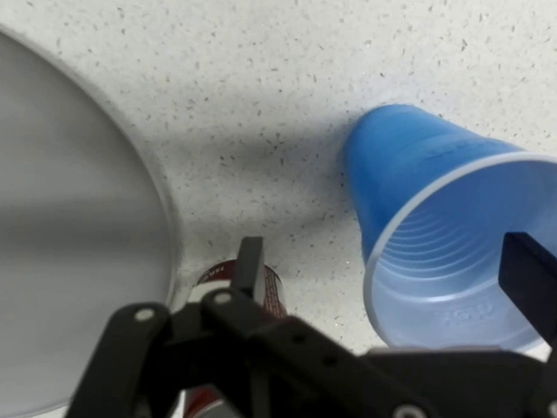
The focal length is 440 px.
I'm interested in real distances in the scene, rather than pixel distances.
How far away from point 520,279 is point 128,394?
0.13 metres

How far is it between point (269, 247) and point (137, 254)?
0.08 metres

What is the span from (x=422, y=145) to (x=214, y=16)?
0.12m

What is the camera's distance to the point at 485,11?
0.734 feet

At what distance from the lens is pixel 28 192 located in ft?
0.80

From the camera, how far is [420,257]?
217 mm

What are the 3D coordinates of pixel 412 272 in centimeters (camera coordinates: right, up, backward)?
(6.5, -3.0, -21.0)

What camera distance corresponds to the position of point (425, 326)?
0.18 m

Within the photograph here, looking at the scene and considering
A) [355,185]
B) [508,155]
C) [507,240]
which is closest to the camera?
[508,155]

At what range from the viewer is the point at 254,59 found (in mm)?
224

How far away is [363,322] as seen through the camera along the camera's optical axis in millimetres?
319

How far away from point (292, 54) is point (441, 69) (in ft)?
0.27

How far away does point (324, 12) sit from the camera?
217 mm

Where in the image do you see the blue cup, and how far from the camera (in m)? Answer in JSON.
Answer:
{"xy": [453, 232], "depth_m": 0.218}

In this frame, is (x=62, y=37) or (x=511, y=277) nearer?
(x=511, y=277)

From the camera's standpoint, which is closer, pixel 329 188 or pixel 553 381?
pixel 553 381

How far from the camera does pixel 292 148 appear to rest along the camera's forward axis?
0.25 meters

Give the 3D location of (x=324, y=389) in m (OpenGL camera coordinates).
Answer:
(0.008, -0.031, -0.076)
